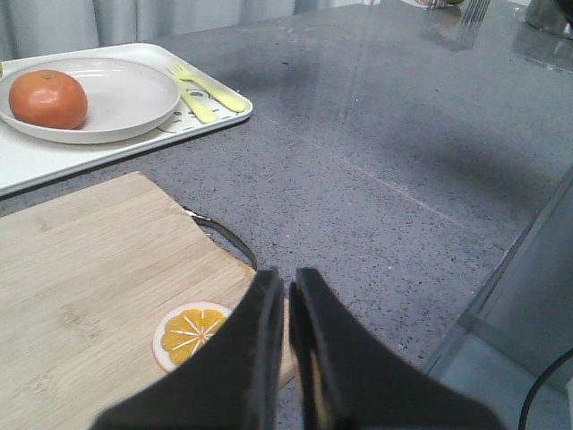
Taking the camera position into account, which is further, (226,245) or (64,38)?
(64,38)

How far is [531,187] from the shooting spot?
0.521 m

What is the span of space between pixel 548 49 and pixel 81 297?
1.123 metres

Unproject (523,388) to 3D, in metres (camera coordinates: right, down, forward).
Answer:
(0.635, 0.519, 1.189)

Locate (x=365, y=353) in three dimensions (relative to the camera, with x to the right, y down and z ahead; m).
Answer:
(0.014, 0.028, 0.077)

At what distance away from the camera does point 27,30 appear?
63.3cm

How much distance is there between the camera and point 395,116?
0.630 meters

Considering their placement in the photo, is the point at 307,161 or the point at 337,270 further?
the point at 307,161

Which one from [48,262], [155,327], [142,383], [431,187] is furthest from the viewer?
[431,187]

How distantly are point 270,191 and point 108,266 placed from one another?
177 millimetres

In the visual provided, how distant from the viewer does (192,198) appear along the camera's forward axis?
421mm

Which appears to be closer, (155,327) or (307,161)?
(155,327)

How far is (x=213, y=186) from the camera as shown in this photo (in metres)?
0.441

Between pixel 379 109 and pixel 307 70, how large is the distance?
15.8 cm

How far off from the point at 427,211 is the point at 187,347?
0.937 ft

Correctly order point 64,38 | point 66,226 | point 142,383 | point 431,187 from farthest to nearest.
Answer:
point 64,38, point 431,187, point 66,226, point 142,383

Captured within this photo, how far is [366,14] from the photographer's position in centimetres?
107.9

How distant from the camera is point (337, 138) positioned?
55.5cm

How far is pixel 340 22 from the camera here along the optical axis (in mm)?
990

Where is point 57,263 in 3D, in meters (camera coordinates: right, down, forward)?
(-0.165, 0.049, 0.318)

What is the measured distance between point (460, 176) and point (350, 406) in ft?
1.639

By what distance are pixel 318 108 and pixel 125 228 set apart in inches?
13.70

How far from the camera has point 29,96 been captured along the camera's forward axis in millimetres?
431
